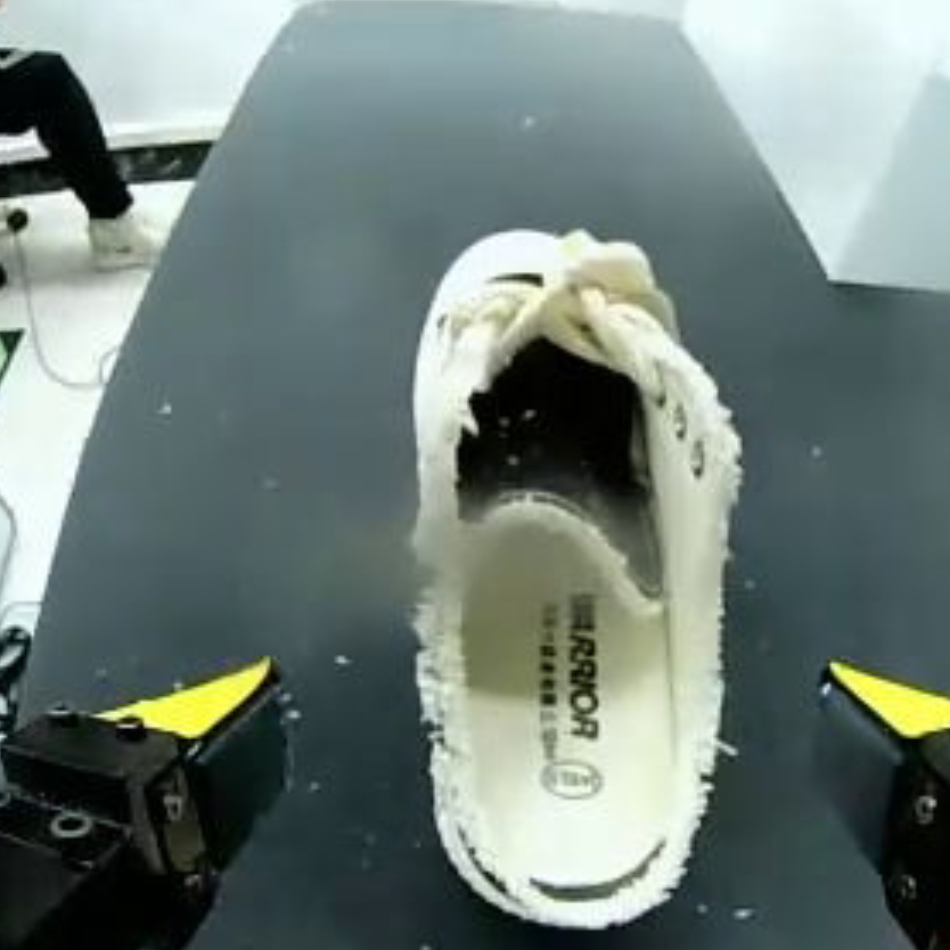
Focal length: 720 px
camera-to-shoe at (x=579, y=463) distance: 8.5 inches.
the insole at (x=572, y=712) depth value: 7.8 inches.
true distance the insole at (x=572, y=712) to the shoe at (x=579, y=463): 2.9 inches.
